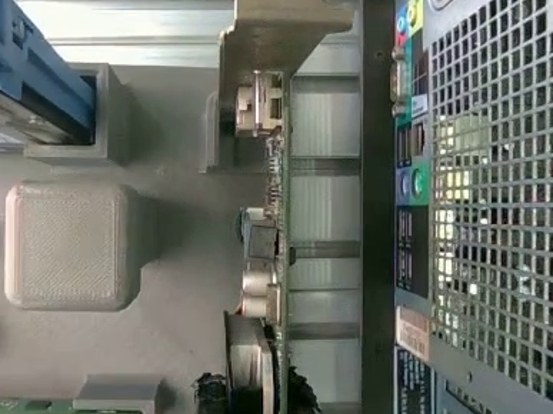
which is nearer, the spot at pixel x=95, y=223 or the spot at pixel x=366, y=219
spot at pixel x=95, y=223
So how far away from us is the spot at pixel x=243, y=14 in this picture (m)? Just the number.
0.110
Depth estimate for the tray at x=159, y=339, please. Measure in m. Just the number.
0.259
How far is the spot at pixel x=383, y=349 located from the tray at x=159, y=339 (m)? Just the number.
0.104
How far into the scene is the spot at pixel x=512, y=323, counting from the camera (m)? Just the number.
0.164
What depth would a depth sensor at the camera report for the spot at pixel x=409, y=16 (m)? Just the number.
0.241
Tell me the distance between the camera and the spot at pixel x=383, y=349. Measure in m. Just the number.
0.259
